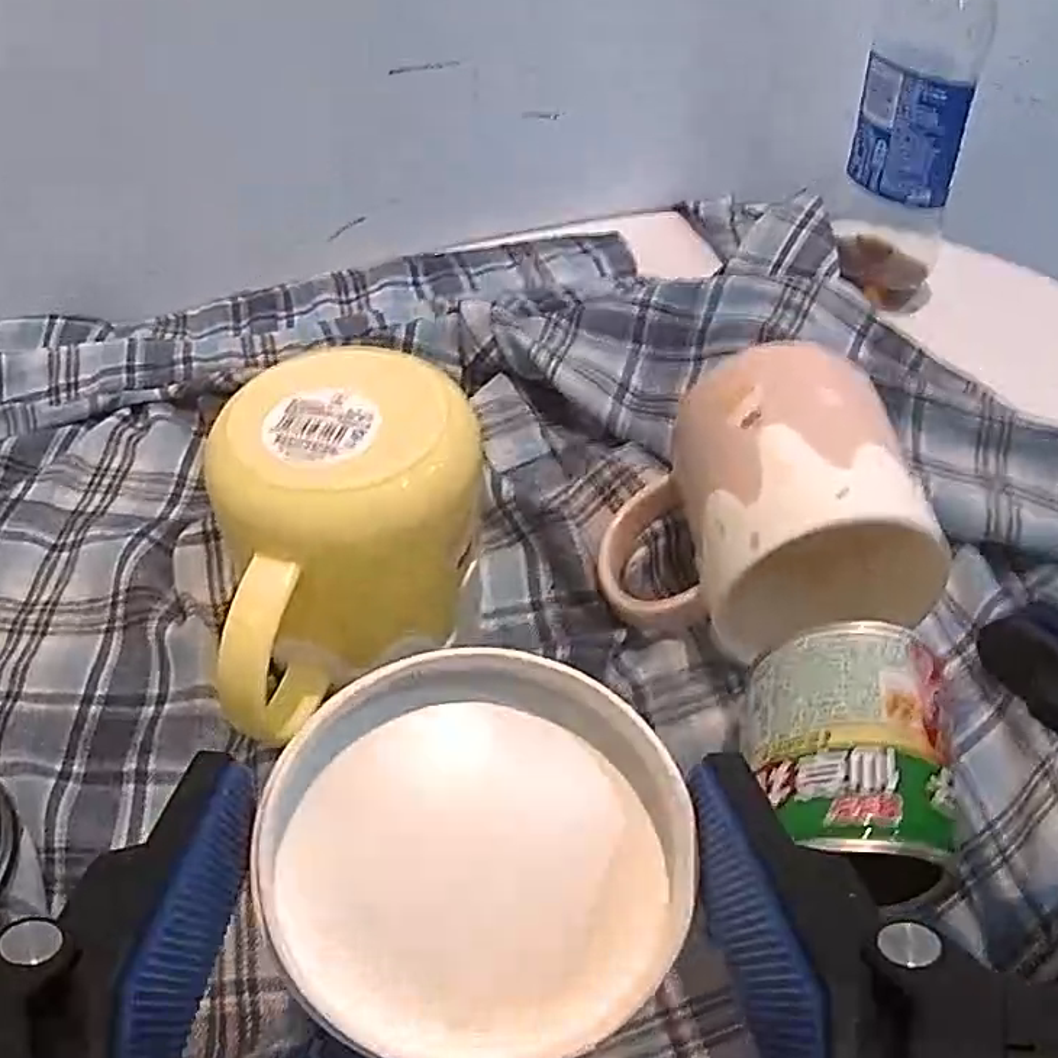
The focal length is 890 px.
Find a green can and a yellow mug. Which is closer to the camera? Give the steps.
Green can: pixel (844, 712), depth ≈ 22.0 cm
Yellow mug: pixel (344, 464), depth ≈ 24.5 cm
Comparison: 22.0 < 24.5
Closer to the camera: green can
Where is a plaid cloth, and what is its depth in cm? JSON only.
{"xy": [6, 529], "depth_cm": 34.8}
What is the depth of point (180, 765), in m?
0.279
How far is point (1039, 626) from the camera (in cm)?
18.3
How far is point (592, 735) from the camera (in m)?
0.133
